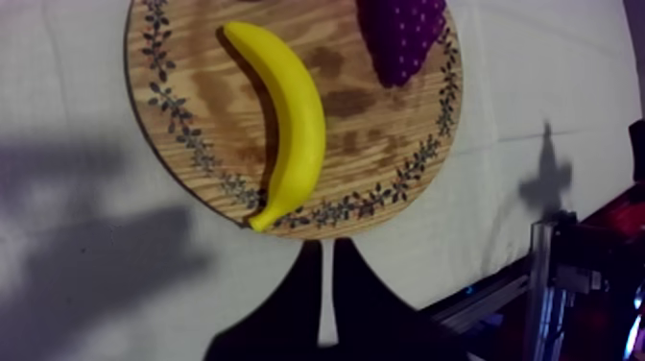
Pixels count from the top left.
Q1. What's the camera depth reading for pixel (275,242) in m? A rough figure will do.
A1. 0.30 metres from the camera.

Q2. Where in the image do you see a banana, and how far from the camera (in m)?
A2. (291,120), 0.27 metres

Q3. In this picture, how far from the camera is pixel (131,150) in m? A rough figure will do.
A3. Roughly 0.25 metres from the viewpoint.

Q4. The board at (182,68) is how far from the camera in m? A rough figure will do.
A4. Depth: 0.26 metres.

